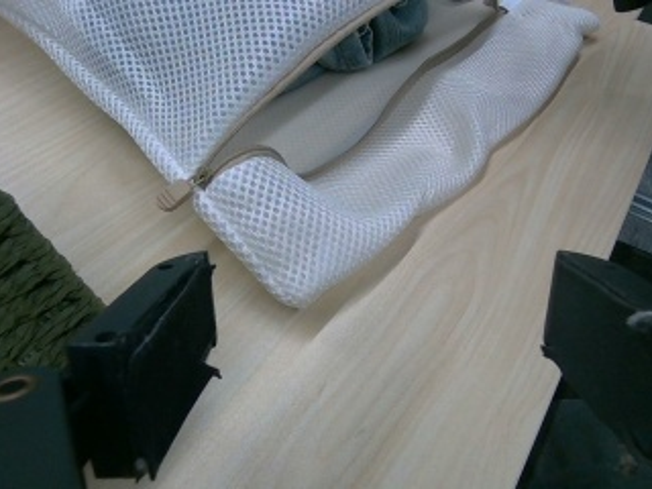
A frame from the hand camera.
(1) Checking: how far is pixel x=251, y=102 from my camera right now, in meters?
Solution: 0.217
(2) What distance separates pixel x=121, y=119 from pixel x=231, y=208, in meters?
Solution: 0.091
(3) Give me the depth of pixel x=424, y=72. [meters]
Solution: 0.313
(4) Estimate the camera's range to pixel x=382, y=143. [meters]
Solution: 0.277
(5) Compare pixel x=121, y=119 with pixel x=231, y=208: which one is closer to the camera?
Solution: pixel x=231, y=208
